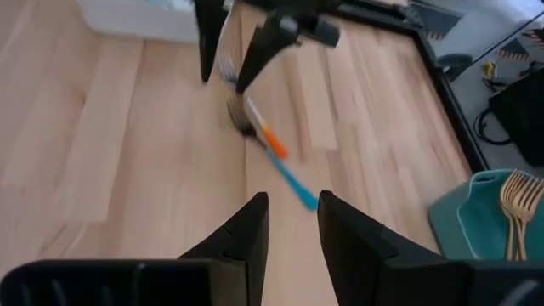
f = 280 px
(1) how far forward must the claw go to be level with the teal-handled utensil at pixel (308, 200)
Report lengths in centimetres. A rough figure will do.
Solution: Approximately 20 cm
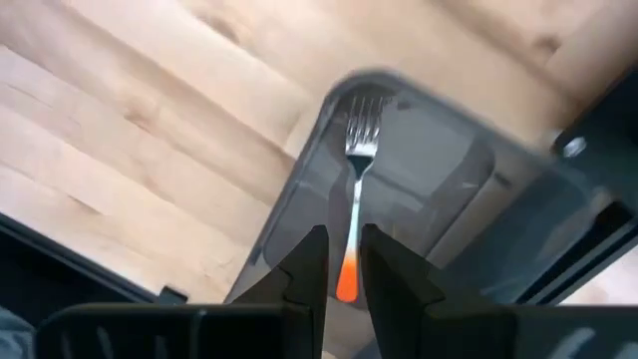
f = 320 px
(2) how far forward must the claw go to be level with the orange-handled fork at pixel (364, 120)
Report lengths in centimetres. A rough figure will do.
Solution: Approximately 13 cm
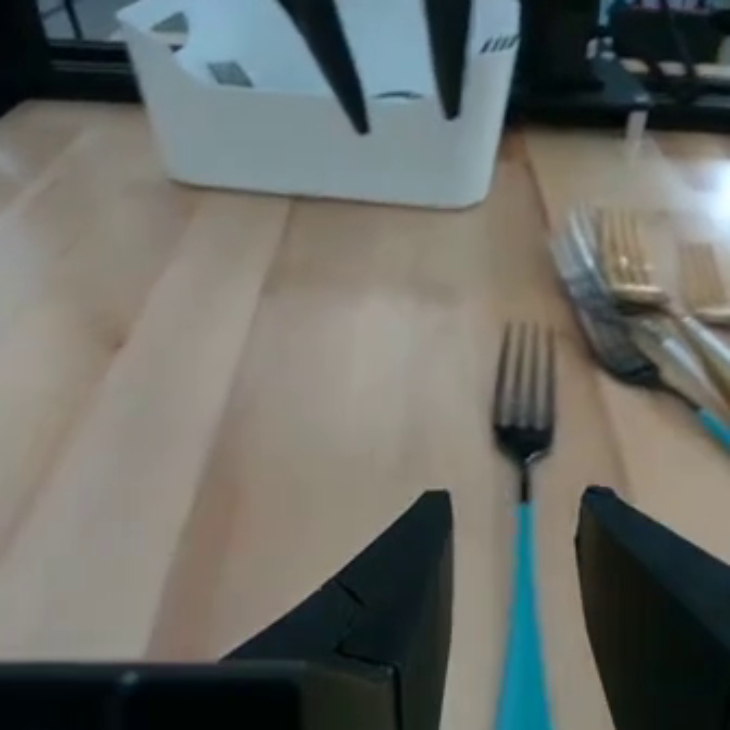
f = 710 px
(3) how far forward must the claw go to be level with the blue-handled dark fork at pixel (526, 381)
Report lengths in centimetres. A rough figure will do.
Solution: Approximately 16 cm
